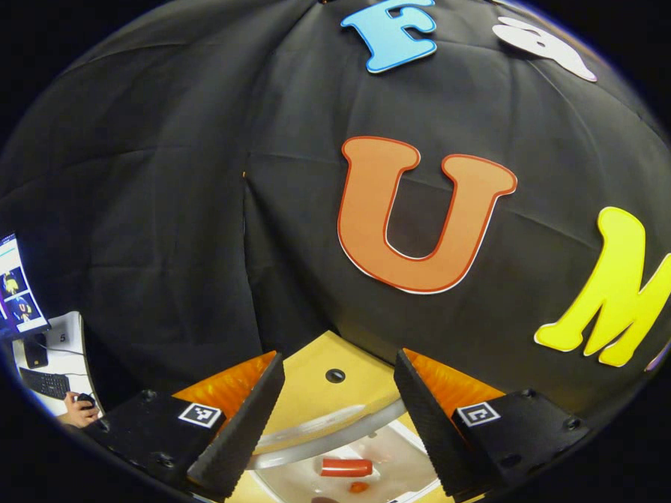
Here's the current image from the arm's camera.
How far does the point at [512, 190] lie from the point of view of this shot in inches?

10.7

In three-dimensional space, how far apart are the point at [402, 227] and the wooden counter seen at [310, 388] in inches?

18.7

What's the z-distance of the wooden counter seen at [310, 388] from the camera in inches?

19.6

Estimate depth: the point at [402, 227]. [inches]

15.3

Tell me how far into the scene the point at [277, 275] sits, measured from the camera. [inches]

24.7

